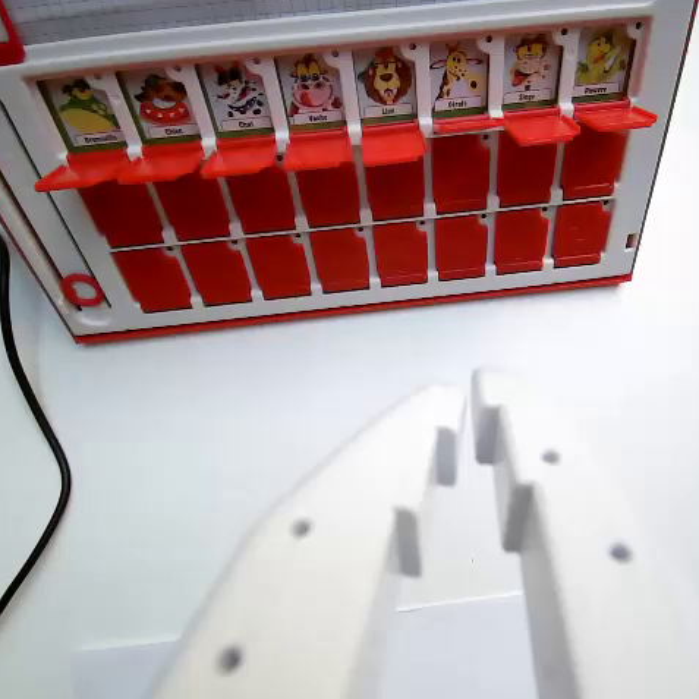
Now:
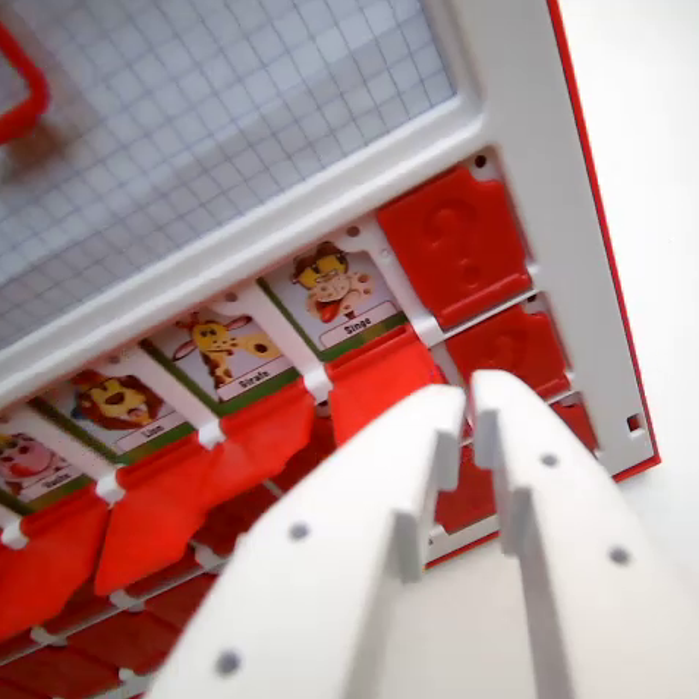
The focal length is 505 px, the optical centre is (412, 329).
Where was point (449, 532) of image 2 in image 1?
[498, 272]
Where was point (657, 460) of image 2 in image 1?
[629, 278]
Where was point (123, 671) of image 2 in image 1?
[257, 288]
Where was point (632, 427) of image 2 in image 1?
[628, 243]
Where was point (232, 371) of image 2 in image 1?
[450, 92]
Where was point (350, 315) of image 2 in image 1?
[527, 88]
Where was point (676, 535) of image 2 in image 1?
[621, 326]
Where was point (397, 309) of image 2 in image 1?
[551, 97]
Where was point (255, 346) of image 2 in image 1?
[471, 82]
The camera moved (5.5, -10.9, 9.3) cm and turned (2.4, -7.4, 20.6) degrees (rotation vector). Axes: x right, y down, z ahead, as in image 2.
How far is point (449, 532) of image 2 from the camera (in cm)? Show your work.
Match in image 1: (498, 272)
Lens distortion: small
Corrected for the turn = (498, 272) rotated by (-2.4, 7.4, -20.6) degrees = (542, 253)
Shift in y = 253 − 532 = -279 px
Pixels from centre = 253 − 329 = -76 px
Depth = (focal length × move down − pixels from centre × move ahead) ÷ shift = (505 × (-10.9) − (-76) × 9.3) ÷ (-279) = (-5504.5 − (-706.8)) ÷ (-279) = -4797.7 ÷ (-279) = 17.2 cm
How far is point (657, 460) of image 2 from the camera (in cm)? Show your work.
Match in image 1: (629, 278)
Lens distortion: small
Corrected for the turn = (629, 278) rotated by (-2.4, 7.4, -20.6) degrees = (677, 207)
Shift in y = 207 − 460 = -253 px
Pixels from centre = 207 − 329 = -122 px
Depth = (focal length × move down − pixels from centre × move ahead) ÷ shift = (505 × (-10.9) − (-122) × 9.3) ÷ (-253) = (-5504.5 − (-1134.6)) ÷ (-253) = -4369.9 ÷ (-253) = 17.3 cm
